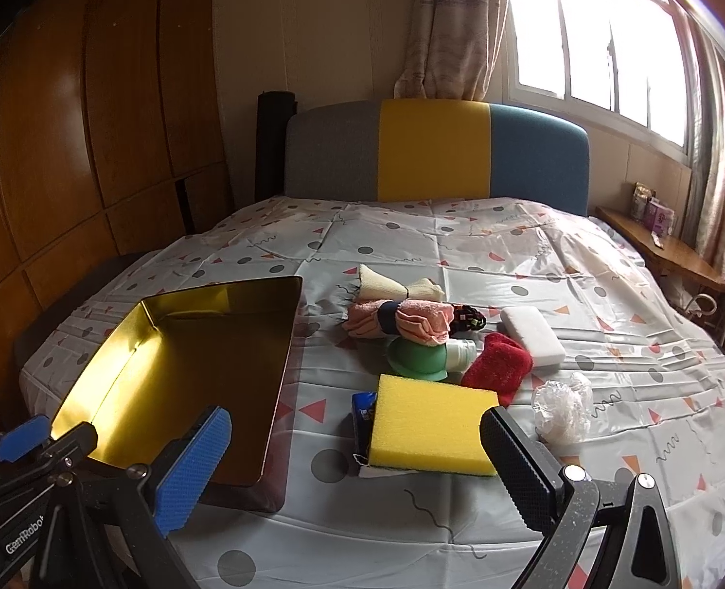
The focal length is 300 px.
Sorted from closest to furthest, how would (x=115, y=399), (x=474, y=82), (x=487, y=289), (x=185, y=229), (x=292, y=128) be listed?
(x=115, y=399)
(x=487, y=289)
(x=474, y=82)
(x=292, y=128)
(x=185, y=229)

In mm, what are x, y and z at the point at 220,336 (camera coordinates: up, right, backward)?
(-53, -189, -363)

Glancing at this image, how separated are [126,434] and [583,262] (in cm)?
77.3

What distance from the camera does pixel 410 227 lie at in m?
0.671

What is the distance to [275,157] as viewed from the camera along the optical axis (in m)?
1.118

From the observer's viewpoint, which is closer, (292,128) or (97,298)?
(97,298)

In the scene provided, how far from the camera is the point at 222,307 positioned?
39.6cm

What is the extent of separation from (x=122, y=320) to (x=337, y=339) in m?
0.314

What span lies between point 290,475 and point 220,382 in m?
0.142

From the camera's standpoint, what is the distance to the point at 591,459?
190 millimetres

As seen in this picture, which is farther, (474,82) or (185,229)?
(185,229)

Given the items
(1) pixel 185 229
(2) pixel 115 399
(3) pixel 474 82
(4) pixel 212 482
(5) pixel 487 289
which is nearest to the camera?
(4) pixel 212 482

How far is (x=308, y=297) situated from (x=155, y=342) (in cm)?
24.4

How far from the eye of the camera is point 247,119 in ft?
4.086

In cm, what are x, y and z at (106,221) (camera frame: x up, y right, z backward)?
(29.2, -92.0, -76.2)

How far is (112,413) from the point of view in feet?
0.797

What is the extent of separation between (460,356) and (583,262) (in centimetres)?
40.8

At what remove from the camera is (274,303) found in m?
0.395

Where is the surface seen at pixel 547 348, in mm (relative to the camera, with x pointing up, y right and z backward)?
(-59, 216, -297)

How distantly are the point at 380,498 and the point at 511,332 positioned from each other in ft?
0.827

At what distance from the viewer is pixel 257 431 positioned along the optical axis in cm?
24.2

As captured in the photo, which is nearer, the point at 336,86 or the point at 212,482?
the point at 212,482

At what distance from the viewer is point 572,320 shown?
0.367 m
